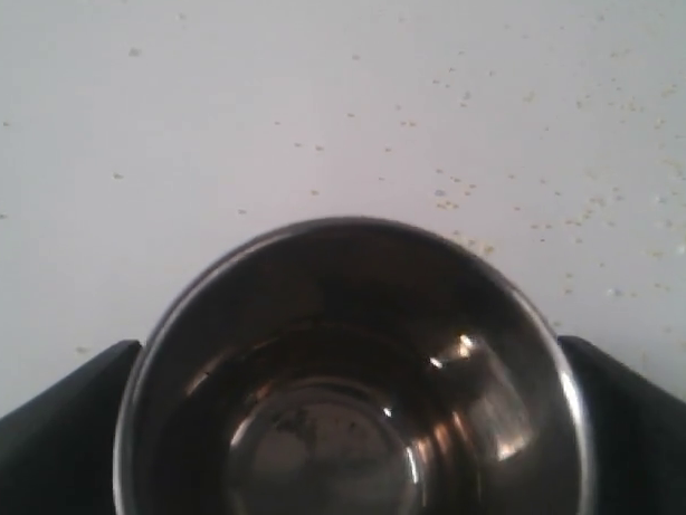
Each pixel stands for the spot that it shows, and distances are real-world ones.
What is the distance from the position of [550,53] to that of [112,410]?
0.725 feet

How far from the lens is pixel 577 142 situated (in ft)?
0.701

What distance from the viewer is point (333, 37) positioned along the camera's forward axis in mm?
225

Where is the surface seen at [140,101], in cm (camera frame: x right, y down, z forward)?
(-7.3, -5.7, 19.8)

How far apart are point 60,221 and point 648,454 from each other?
16.6 centimetres

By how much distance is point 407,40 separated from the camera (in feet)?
0.751

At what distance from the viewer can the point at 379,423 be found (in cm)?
14.7

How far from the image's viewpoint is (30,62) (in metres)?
0.200

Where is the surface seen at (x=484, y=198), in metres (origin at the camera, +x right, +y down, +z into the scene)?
(0.051, -0.021, 0.196)

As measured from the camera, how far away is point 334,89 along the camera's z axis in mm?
212

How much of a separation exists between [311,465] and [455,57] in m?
0.170

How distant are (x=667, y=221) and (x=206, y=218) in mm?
164

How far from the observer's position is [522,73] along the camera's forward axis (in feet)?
0.748

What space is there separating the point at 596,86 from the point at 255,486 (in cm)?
20.2

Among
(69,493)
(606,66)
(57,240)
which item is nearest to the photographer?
(69,493)

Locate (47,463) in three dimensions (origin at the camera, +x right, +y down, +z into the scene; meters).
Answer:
(-0.042, 0.029, 0.081)

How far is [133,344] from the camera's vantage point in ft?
0.373

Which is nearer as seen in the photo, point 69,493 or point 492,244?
point 69,493

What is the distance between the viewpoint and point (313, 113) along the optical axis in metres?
0.205

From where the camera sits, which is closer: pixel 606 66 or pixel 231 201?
pixel 231 201

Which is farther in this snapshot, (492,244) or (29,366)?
(492,244)

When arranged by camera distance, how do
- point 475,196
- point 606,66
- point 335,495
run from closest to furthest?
point 335,495 < point 475,196 < point 606,66

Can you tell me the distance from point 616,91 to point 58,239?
22.0 cm
